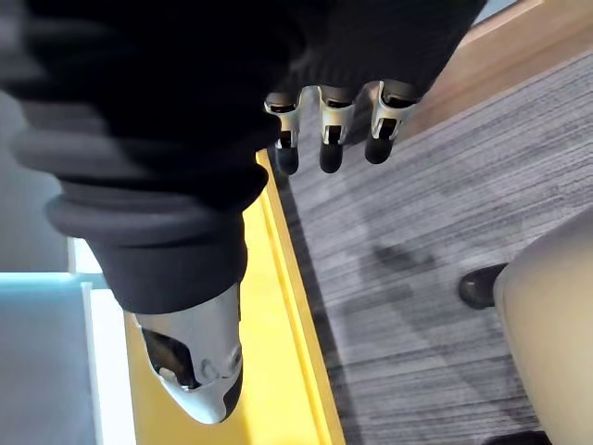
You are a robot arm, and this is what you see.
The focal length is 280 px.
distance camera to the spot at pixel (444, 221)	57.4 centimetres
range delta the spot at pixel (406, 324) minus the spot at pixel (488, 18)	17.2 centimetres
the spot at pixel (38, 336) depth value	81.4 centimetres
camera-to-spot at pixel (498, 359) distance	50.0 centimetres
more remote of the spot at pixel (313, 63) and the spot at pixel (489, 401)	the spot at pixel (489, 401)
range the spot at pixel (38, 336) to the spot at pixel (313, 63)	110.7 centimetres
